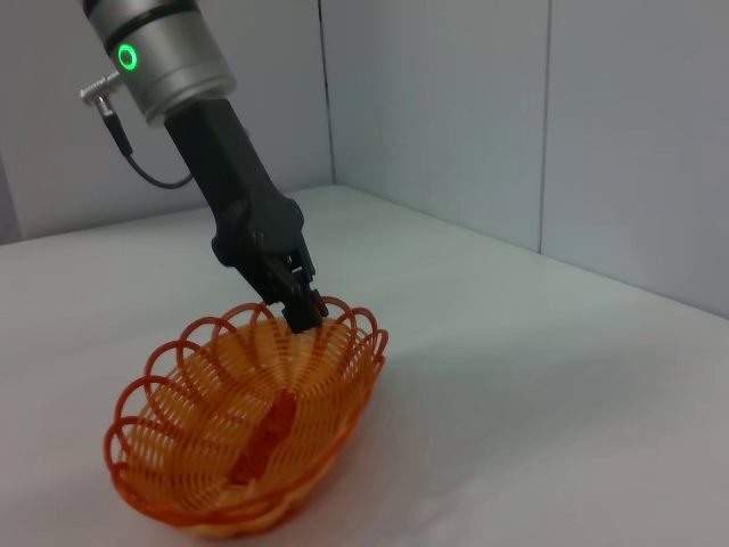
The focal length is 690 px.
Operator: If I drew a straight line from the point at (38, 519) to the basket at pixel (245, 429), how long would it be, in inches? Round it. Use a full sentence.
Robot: Between the point at (38, 519) and the basket at pixel (245, 429), the distance is 4 in.
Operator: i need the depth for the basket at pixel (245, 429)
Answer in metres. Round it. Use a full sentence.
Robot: The basket at pixel (245, 429) sits 0.38 m from the camera.
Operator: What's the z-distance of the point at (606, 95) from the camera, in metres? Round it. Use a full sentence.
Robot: The camera is separated from the point at (606, 95) by 0.54 m.
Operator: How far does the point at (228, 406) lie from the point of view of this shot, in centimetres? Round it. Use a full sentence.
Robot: The point at (228, 406) lies at roughly 40 cm from the camera.
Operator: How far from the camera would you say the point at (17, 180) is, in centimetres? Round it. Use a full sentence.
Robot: The estimated depth of the point at (17, 180) from the camera is 78 cm.
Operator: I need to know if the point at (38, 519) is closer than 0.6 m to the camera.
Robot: Yes.
